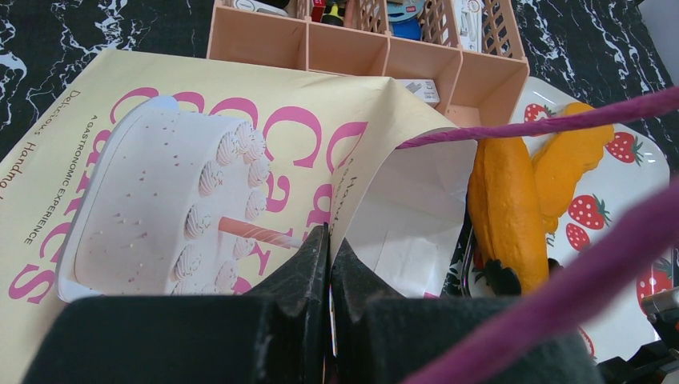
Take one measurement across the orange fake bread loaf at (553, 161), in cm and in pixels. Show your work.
Actual span: about 5.6 cm
Edge pixels: (538, 152), (579, 179)
Apparent span = sqrt((579 - 538)^2 + (179 - 152)^2) = 49 px
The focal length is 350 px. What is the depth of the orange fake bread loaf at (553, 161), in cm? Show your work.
Distance from the camera = focal length * actual span / apparent span = 350 * 5.6 / 49 = 40.0 cm
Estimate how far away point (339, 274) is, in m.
0.10
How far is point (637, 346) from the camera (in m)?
0.38
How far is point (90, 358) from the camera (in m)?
0.03
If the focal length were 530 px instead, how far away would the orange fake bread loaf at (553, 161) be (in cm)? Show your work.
Distance from the camera = focal length * actual span / apparent span = 530 * 5.6 / 49 = 60.6 cm
